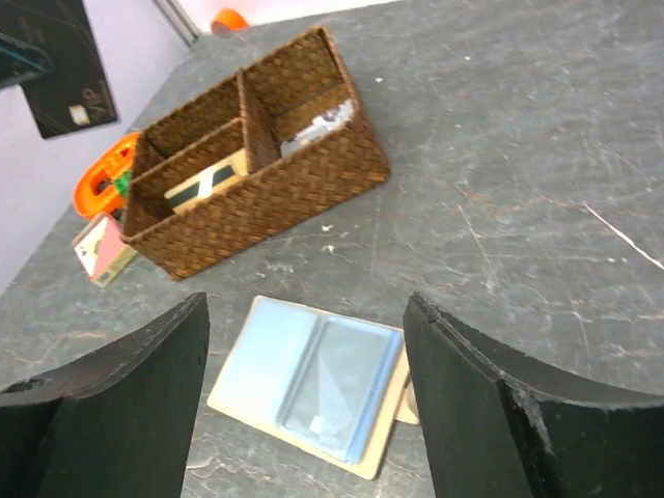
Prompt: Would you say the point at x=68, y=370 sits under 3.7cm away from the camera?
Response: no

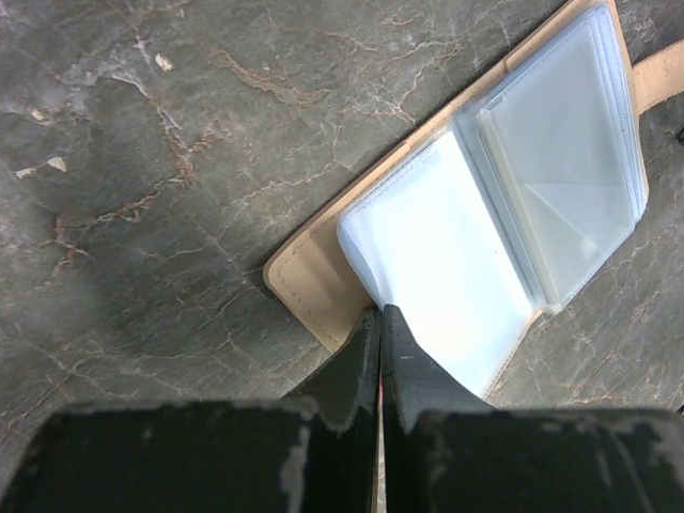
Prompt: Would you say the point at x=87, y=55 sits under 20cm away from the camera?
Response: yes

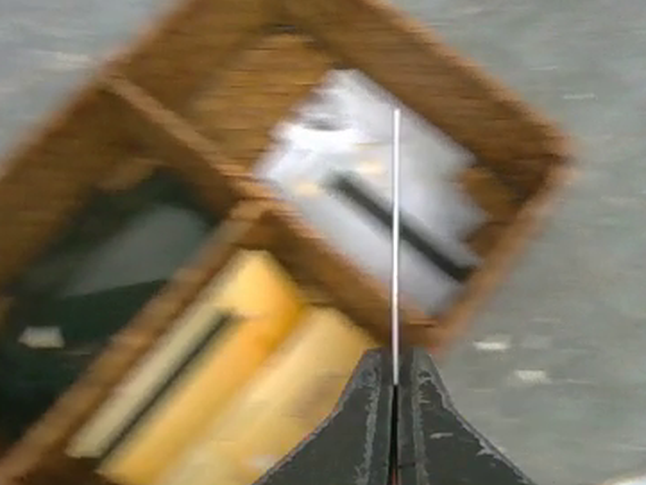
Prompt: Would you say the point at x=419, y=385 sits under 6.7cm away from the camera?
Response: no

